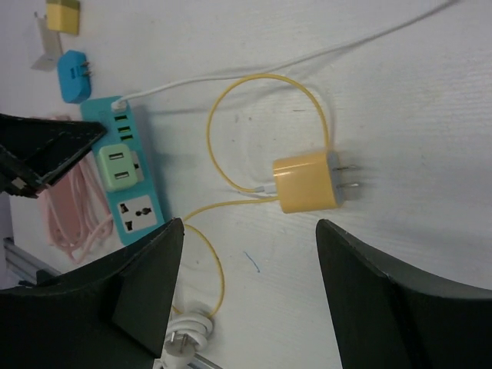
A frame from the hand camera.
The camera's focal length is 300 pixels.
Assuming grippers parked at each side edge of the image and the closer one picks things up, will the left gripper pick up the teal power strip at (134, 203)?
yes

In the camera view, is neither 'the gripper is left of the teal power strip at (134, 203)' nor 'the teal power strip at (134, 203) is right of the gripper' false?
no

